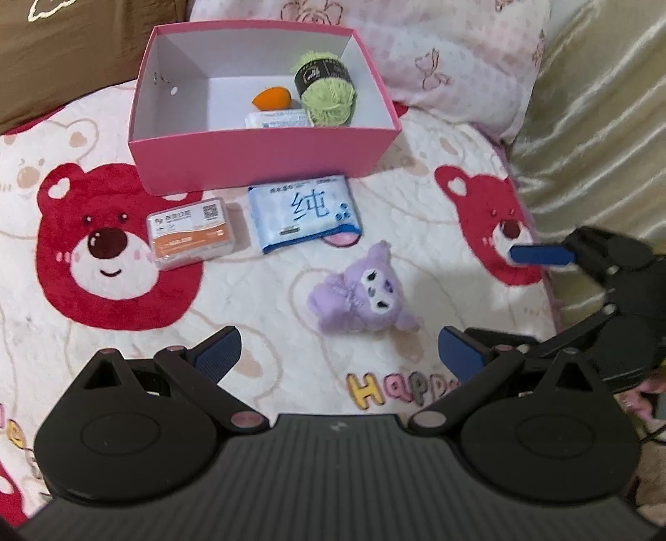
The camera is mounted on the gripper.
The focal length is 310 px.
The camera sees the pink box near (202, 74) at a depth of 0.368 m.
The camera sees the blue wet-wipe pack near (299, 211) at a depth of 0.345 m.
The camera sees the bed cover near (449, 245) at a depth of 0.408 m.
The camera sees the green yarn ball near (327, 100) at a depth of 0.363 m.
